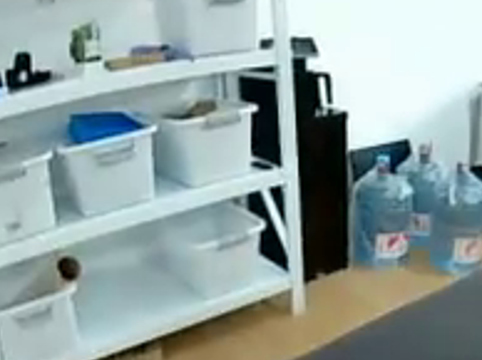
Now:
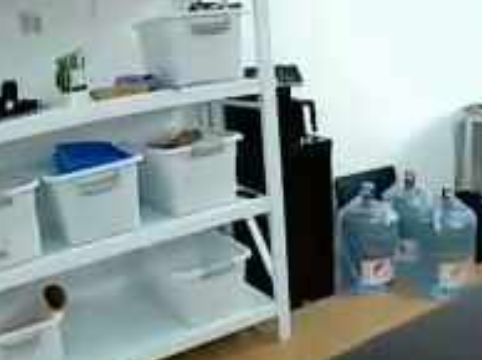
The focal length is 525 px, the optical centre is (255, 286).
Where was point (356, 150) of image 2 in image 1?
[371, 122]
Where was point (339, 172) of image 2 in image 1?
[354, 145]
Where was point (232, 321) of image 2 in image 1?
[246, 293]
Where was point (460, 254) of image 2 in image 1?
[475, 230]
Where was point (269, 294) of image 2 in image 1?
[283, 266]
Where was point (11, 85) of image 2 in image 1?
[24, 57]
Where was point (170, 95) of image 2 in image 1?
[185, 66]
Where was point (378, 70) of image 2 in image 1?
[395, 44]
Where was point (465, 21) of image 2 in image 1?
out of view
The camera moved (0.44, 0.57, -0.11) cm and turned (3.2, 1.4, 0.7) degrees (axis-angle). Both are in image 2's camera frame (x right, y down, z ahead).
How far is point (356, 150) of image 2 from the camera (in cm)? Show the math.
In image 1: (371, 122)
Lens distortion: too large to triangulate
Estimated depth ~ 235.0 cm
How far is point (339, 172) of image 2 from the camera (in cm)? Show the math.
In image 1: (354, 145)
Lens distortion: too large to triangulate
Estimated depth ~ 233.8 cm
